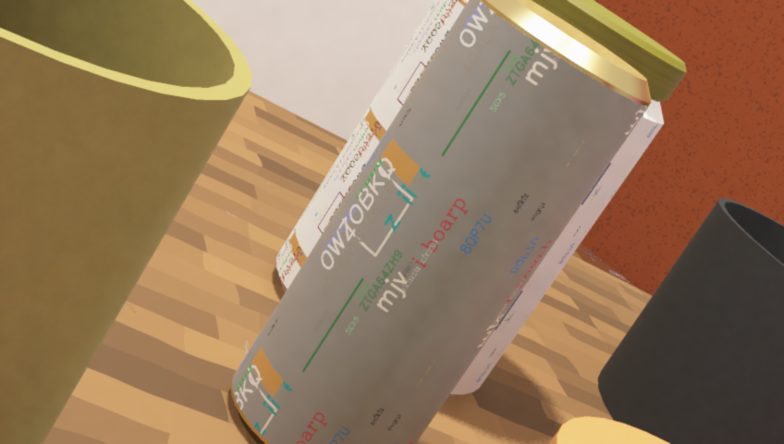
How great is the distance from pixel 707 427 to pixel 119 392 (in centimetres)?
25.1

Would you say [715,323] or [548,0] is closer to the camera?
[548,0]

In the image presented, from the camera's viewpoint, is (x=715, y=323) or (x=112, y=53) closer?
(x=112, y=53)

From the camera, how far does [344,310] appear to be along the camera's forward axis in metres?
0.305

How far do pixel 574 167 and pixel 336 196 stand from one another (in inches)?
5.03

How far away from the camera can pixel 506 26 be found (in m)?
0.285

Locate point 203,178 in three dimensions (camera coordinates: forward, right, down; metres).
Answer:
(0.479, -0.075, -0.017)

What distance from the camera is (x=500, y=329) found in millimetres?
406

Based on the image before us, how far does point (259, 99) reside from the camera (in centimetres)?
63.3

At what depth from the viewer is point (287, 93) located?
6.115ft

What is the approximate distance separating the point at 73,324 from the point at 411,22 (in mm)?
1723

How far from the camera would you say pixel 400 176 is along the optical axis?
0.299 m

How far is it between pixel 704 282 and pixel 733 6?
3413 millimetres

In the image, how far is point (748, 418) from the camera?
45.5 cm

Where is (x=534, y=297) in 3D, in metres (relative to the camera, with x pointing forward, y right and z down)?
(0.409, 0.048, 0.026)

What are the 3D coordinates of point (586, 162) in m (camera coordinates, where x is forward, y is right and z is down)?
(0.294, 0.048, -0.015)

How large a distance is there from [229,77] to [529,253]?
138mm

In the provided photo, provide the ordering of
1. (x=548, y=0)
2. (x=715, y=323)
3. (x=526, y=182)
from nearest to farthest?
(x=526, y=182) < (x=548, y=0) < (x=715, y=323)

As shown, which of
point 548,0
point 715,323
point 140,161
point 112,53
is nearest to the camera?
point 140,161

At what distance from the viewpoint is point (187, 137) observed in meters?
0.161

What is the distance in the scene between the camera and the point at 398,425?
31.5 centimetres

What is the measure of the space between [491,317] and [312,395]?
0.164 ft

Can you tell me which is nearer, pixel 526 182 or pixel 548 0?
pixel 526 182
